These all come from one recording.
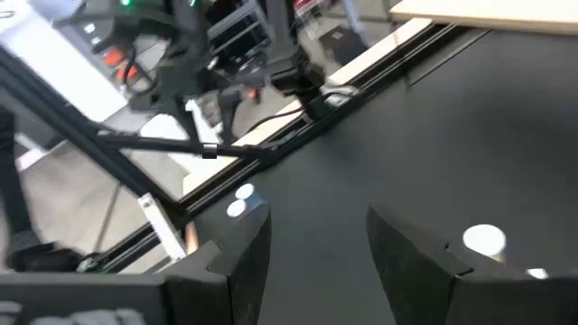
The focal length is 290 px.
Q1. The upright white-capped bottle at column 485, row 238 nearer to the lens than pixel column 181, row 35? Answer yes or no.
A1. Yes

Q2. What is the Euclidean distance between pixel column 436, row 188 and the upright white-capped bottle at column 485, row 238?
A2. From pixel column 436, row 188 to the upright white-capped bottle at column 485, row 238 it is 13.4 cm.

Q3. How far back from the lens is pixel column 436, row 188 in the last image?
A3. Along the camera's viewing axis, pixel column 436, row 188 in the last image is 37.0 cm out.

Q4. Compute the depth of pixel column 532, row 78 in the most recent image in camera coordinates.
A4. In camera coordinates, pixel column 532, row 78 in the most recent image has a depth of 41.9 cm.

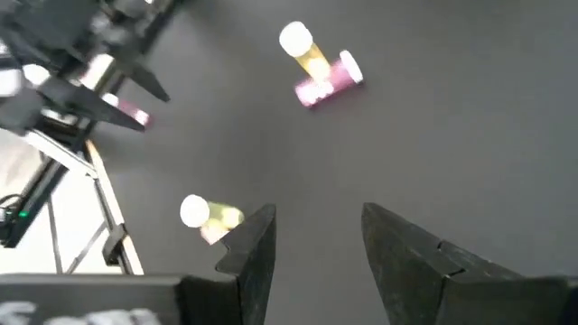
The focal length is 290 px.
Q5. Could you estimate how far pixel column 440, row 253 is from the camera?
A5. The camera sees pixel column 440, row 253 at a depth of 6.6 cm.

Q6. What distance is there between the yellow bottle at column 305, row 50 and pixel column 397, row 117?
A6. As the crow flies, the yellow bottle at column 305, row 50 to pixel column 397, row 117 is 10.2 cm.

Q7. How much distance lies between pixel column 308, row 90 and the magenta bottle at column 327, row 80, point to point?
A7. The estimated distance from the magenta bottle at column 327, row 80 to pixel column 308, row 90 is 2.1 cm.

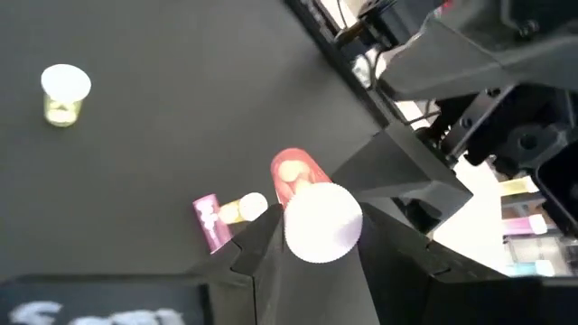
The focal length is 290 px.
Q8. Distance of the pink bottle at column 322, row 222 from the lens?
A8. The depth at the pink bottle at column 322, row 222 is 9.6 cm.

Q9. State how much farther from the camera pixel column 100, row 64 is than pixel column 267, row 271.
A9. Relative to pixel column 267, row 271, pixel column 100, row 64 is further back by 21.5 cm.

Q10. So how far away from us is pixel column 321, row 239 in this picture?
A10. The camera sees pixel column 321, row 239 at a depth of 9.7 cm.

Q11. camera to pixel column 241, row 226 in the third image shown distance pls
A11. The depth of pixel column 241, row 226 in the third image shown is 33.7 cm.

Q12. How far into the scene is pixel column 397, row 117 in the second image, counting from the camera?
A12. Pixel column 397, row 117 in the second image is at a depth of 25.5 cm.

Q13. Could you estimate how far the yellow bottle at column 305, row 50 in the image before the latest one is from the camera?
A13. Looking through the camera, the yellow bottle at column 305, row 50 in the image before the latest one is about 26.2 cm away.

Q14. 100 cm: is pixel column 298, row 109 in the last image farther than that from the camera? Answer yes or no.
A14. No

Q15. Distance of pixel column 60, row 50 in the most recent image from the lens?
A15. Pixel column 60, row 50 in the most recent image lies at roughly 26.5 cm from the camera.

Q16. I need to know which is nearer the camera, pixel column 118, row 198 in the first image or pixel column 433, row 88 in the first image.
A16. Out of pixel column 118, row 198 in the first image and pixel column 433, row 88 in the first image, closest to the camera is pixel column 433, row 88 in the first image.

